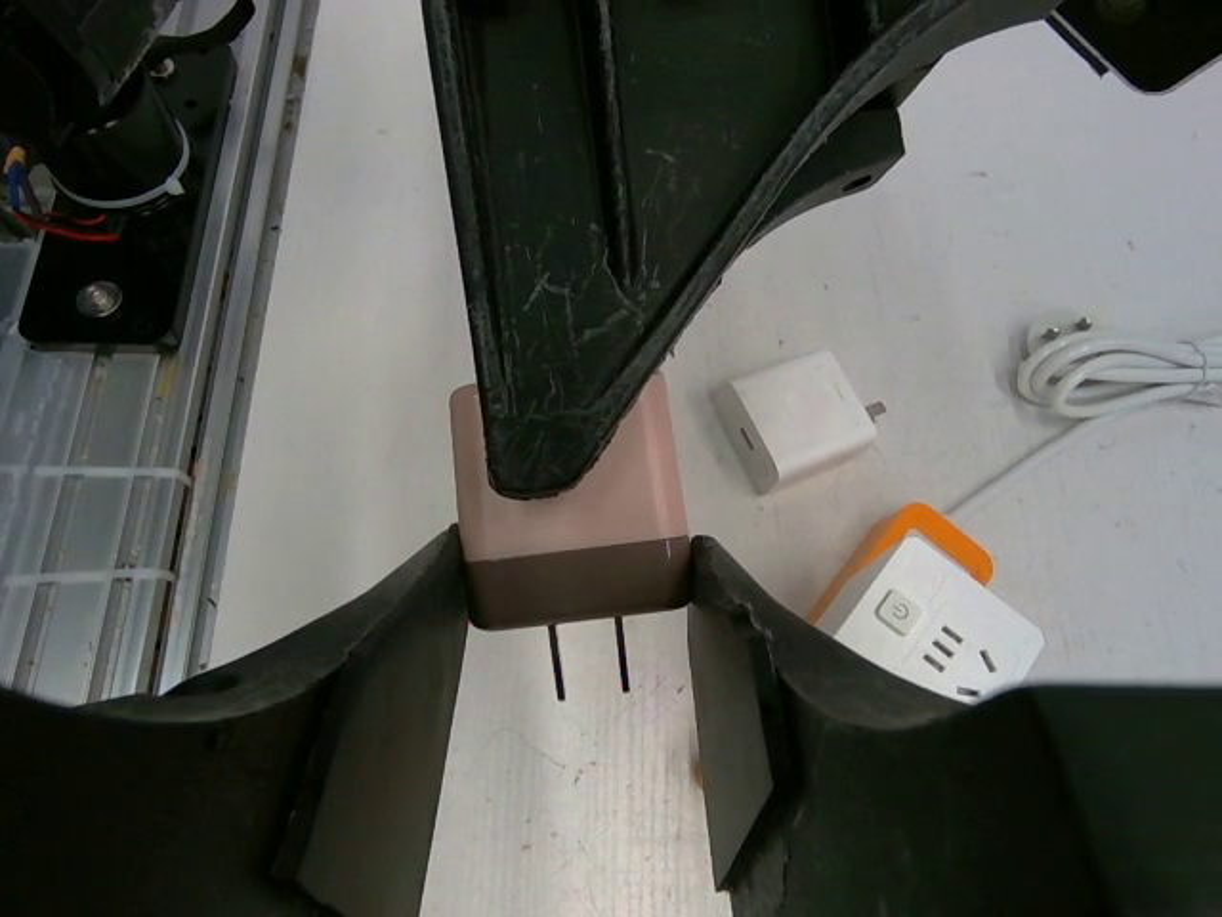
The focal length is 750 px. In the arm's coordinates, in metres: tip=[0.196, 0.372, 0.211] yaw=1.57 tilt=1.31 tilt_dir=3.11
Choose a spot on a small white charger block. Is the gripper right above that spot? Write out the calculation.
Small white charger block: at (802, 425)
Going straight down, the gripper lands at: (579, 552)
Offset right in the image ≈ 0.115 m
Offset up in the image ≈ 0.116 m
Image right, in the arm's axes = (cos(yaw), sin(yaw)) = (cos(1.57), sin(1.57)) = (0.001, 1.000)
Image up, in the arm's axes = (-sin(yaw), cos(yaw)) = (-1.000, 0.001)
Move = offset right × image right + offset up × image up = 0.115 × (0.001, 1.000) + 0.116 × (-1.000, 0.001) = (-0.116, 0.115) m
New position = tip + move = (0.196, 0.372) + (-0.116, 0.115) = (0.080, 0.487) m
Length of the move = √((-0.116)² + 0.115²) = 0.163 m
Lined up (within 0.02 m)? 0.163 ≥ 0.02, so no
